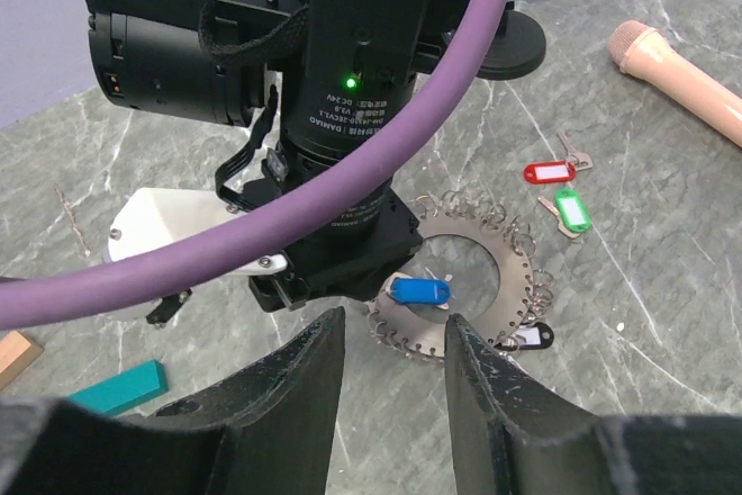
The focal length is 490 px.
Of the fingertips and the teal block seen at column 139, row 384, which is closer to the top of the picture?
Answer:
the fingertips
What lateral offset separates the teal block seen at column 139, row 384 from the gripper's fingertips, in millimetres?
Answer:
202 millimetres to the left
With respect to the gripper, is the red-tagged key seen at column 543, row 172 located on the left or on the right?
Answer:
right
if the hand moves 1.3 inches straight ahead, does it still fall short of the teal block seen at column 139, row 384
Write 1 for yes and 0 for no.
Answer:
1
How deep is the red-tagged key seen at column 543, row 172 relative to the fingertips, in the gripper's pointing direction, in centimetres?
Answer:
27.8 centimetres
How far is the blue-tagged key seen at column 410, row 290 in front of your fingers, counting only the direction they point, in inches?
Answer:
6.0 inches
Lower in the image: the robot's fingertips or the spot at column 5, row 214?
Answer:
the robot's fingertips
